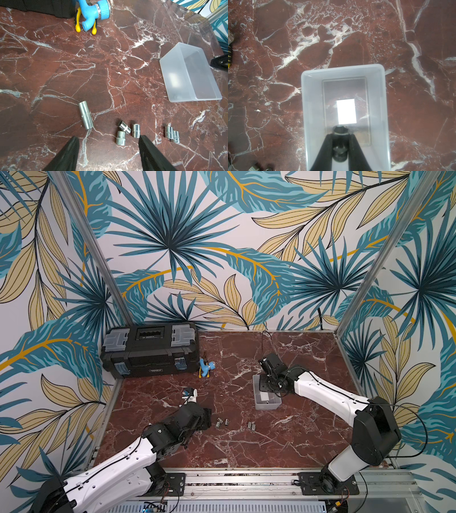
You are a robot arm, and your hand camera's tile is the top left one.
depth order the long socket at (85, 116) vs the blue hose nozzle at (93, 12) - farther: blue hose nozzle
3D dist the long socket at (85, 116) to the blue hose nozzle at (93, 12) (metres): 0.223
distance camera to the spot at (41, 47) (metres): 0.191
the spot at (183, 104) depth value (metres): 0.308
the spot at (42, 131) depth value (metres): 0.154
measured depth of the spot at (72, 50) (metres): 0.215
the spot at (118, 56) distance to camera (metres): 0.262
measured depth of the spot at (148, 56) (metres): 0.310
